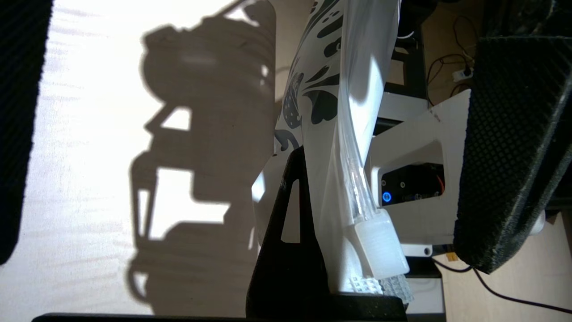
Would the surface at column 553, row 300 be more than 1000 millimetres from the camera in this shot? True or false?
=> True.
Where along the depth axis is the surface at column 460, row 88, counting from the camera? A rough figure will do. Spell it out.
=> One thousand four hundred ninety-five millimetres.
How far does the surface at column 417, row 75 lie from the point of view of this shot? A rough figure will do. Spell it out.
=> Five hundred seventy-two millimetres.
